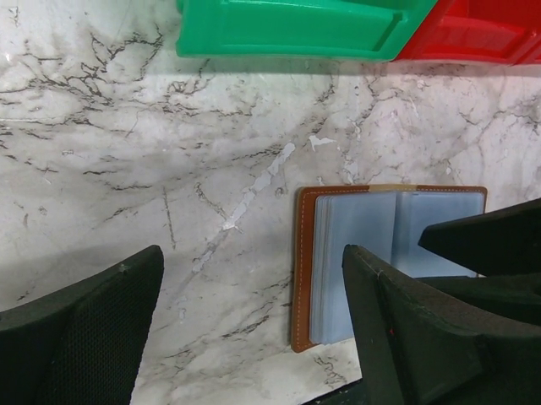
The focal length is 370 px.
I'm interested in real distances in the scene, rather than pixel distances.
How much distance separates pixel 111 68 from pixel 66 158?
44 mm

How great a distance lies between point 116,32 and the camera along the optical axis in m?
0.16

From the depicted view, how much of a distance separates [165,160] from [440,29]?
0.16 meters

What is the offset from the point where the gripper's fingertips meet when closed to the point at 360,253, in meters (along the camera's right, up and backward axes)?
(0.039, 0.002, 0.019)

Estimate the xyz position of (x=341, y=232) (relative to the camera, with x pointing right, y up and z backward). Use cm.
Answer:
(4.4, -1.8, -22.4)

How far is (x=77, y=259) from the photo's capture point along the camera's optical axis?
0.540 ft

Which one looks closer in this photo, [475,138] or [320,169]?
[320,169]

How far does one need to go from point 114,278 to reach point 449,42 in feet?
0.70

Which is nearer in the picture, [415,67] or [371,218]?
[371,218]

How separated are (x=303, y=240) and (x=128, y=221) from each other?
0.10 meters

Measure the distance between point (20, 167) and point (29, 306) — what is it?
0.09 m

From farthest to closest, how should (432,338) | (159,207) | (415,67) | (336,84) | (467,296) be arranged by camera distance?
(415,67) → (336,84) → (159,207) → (467,296) → (432,338)

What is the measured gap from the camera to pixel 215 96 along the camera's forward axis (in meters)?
0.19

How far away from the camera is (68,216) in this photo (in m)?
0.16

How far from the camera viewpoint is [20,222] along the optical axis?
0.497 feet

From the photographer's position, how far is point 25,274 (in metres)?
0.15

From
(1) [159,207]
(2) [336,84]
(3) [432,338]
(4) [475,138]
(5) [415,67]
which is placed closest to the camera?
(3) [432,338]

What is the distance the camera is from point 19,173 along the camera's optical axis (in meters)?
0.15

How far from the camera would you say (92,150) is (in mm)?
162

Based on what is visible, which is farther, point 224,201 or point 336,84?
point 336,84

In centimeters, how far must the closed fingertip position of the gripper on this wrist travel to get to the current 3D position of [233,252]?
5.7

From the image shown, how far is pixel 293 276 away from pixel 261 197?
0.06 m

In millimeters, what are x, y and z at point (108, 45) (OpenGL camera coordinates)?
(-70, 68, -159)

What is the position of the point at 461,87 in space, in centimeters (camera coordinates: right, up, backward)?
(14.9, 8.9, -28.3)

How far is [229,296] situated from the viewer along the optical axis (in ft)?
0.68

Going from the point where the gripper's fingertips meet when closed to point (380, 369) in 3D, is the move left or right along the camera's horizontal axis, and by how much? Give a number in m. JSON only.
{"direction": "right", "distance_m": 0.038}

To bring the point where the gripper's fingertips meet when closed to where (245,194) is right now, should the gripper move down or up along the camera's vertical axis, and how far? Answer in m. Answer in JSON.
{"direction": "up", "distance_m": 0.025}
